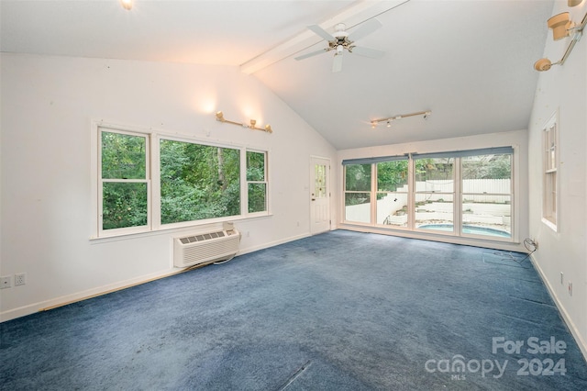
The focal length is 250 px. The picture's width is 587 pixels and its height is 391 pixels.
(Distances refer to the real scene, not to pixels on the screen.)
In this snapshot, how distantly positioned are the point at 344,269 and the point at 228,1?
141 inches

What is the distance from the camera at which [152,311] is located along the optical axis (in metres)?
2.59

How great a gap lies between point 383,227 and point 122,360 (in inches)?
234

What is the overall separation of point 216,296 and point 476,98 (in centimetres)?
496

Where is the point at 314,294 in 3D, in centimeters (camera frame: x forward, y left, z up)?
(296, -24, -117)

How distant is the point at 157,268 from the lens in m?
3.53

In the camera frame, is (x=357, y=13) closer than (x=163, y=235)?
Yes

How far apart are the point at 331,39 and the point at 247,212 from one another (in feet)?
10.5

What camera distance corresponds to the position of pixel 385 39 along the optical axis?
11.1 ft

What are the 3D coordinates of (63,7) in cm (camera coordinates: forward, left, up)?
(194, 177, 145)

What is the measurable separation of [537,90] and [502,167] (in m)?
1.80

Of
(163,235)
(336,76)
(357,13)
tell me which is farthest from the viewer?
(336,76)

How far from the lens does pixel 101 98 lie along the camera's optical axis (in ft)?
9.89

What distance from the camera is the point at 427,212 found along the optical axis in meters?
5.91

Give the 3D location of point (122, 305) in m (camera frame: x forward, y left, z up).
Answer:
(2.72, 1.86, -1.19)

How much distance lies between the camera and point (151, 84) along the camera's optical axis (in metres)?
3.46

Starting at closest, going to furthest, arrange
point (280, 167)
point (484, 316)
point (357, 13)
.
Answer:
point (484, 316) → point (357, 13) → point (280, 167)

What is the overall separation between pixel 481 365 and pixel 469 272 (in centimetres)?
227

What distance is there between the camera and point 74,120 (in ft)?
9.25

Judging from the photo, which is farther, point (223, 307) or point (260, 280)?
point (260, 280)

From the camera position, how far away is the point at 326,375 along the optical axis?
1694 mm

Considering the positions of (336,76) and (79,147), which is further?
(336,76)

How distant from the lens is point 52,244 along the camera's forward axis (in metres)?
2.68
